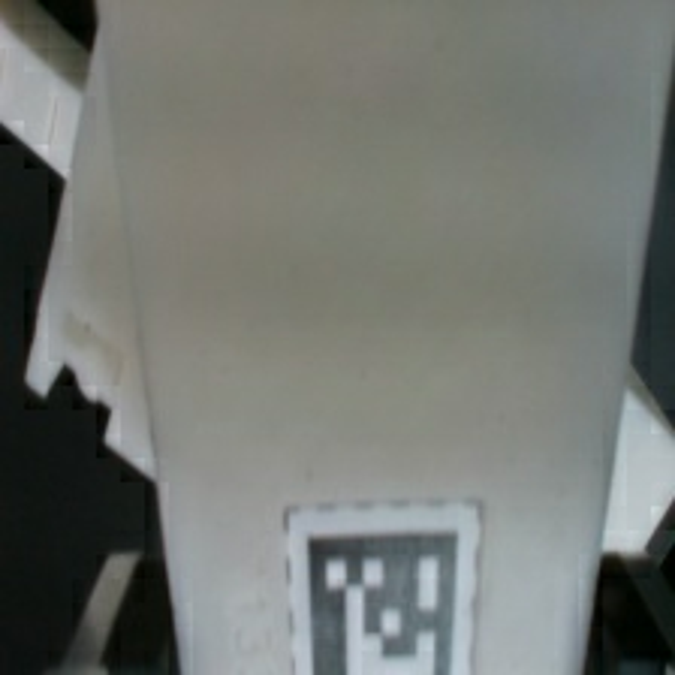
How far from the camera would you say the spot at pixel (16, 586) is, in cm? Round it. Leave out the unit.
Answer:
26
Given the spot at pixel (10, 435) and the spot at pixel (97, 206), return the one closer to the camera.
Answer:
spot at pixel (97, 206)
What's the depth of the spot at pixel (106, 384) in this frame, in cm? Round it. Leave out the unit.
Answer:
9
What's the camera depth reading for the spot at pixel (40, 381), in cm? Round it. Leave out the unit.
Answer:
9
What is the Euclidean distance between the spot at pixel (97, 206) and the spot at pixel (40, 381), in cm? Round it. Leave out the unit.
Answer:
2
What distance is the spot at pixel (52, 360) from the camera at, in cm? Round it. Leave out the unit.
Answer:
9
So how far away from us is the spot at pixel (131, 393) in this picture, in cm? Round it. Leave out the unit.
Answer:
9
